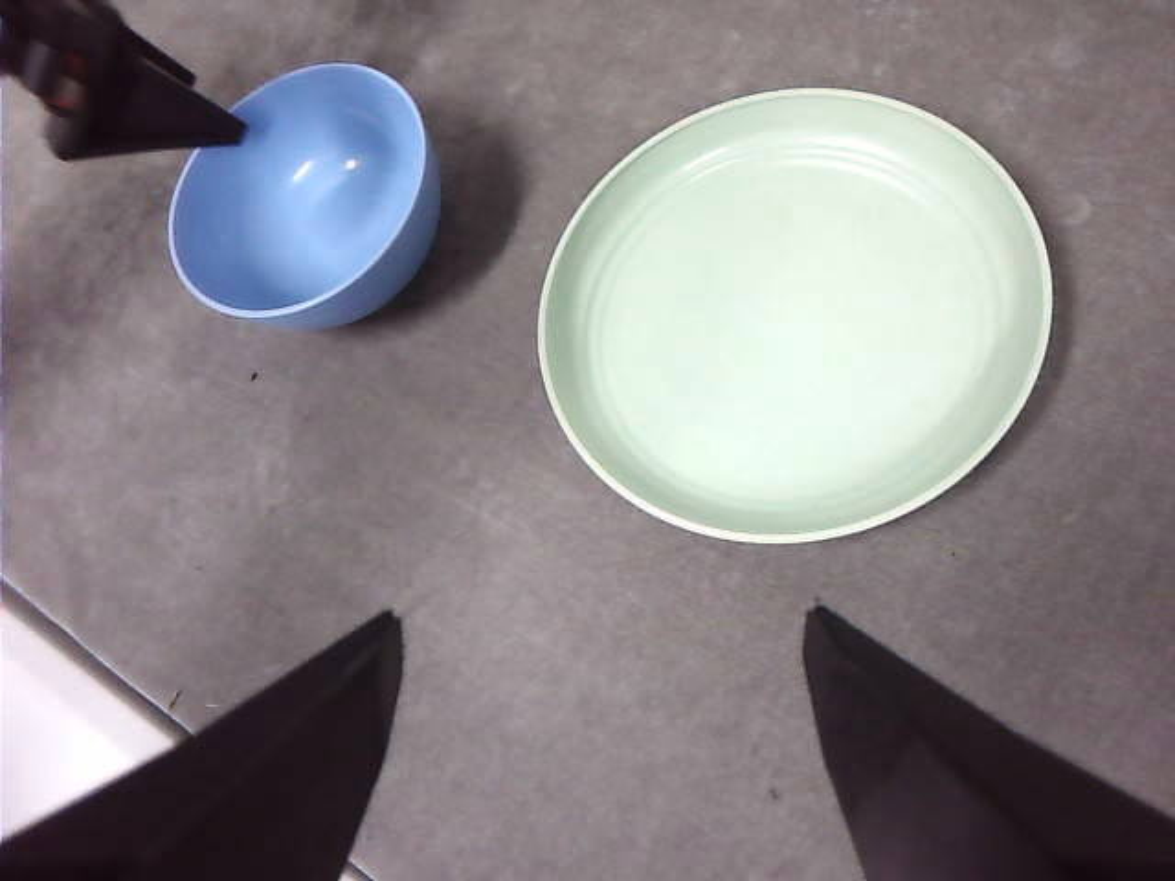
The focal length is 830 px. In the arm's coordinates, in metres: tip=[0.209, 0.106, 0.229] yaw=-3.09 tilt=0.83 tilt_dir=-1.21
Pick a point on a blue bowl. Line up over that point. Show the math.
Blue bowl: pixel (303, 224)
Where the gripper would land: (778, 734)
Error right in the image: about -0.217 m
Error up in the image: about 0.249 m
Image right, in the arm's axes = (cos(yaw), sin(yaw)) = (cos(-3.09), sin(-3.09)) = (-0.999, -0.052)
Image up, in the arm's axes = (-sin(yaw), cos(yaw)) = (0.052, -0.999)
Move = error right * image right + error up * image up = -0.217 * (-0.999, -0.052) + 0.249 * (0.052, -0.999) = (0.230, -0.237) m
Goal = tip + move = (0.209, 0.106) + (0.230, -0.237) = (0.439, -0.131) m
Length of the move = sqrt(0.230^2 + (-0.237)^2) = 0.330 m
Lined up already (within 0.02 m)? 0.330 >= 0.02, so no
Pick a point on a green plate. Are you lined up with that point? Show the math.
Green plate: pixel (797, 298)
Where the gripper would land: (778, 734)
Error right in the image: about 0.024 m
Error up in the image: about 0.174 m
Image right, in the arm's axes = (cos(yaw), sin(yaw)) = (cos(-3.09), sin(-3.09)) = (-0.999, -0.052)
Image up, in the arm's axes = (-sin(yaw), cos(yaw)) = (0.052, -0.999)
Move = error right * image right + error up * image up = 0.024 * (-0.999, -0.052) + 0.174 * (0.052, -0.999) = (-0.015, -0.175) m
Goal = tip + move = (0.209, 0.106) + (-0.015, -0.175) = (0.194, -0.069) m
Length of the move = sqrt((-0.015)^2 + (-0.175)^2) = 0.176 m
Lined up (within 0.02 m)? 0.176 >= 0.02, so no
